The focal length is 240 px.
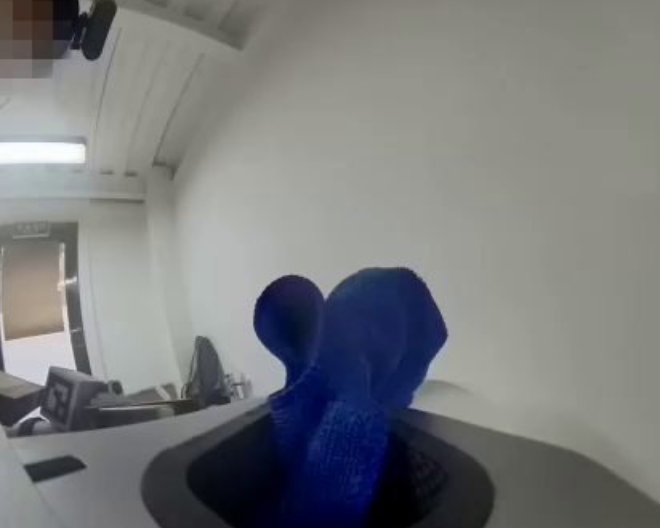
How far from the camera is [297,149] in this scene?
32.11 inches

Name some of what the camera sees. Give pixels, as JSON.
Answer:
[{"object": "blue cloth", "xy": [351, 389]}]

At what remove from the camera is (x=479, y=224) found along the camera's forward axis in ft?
1.52

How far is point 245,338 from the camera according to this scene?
1.07 metres

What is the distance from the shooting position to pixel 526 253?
1.330 ft

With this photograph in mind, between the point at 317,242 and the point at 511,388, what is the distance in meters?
0.63

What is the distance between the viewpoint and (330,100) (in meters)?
0.72

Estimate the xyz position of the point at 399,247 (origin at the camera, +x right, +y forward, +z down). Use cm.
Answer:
(17.0, 57.7, -4.1)

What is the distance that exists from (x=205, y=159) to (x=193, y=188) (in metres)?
0.24

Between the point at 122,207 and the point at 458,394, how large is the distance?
2.58 meters

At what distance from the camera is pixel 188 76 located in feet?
3.98

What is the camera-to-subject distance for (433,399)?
1.395 feet

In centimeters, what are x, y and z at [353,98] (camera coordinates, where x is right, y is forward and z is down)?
(7.4, 66.0, -50.9)

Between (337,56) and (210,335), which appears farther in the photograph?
(210,335)

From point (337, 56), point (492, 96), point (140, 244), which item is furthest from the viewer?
point (140, 244)

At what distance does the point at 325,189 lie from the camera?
733 millimetres

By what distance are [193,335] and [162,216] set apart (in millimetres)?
994

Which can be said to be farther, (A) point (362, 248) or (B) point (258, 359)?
(B) point (258, 359)
